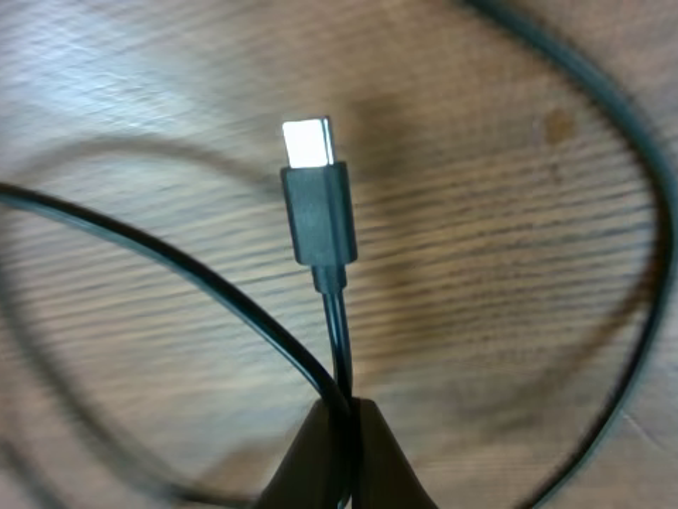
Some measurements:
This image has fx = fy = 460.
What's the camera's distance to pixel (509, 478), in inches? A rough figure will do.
5 in
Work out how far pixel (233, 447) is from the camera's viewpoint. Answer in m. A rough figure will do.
0.13 m
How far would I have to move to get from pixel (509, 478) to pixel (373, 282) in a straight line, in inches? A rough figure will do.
3 in
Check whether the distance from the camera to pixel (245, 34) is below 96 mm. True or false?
True
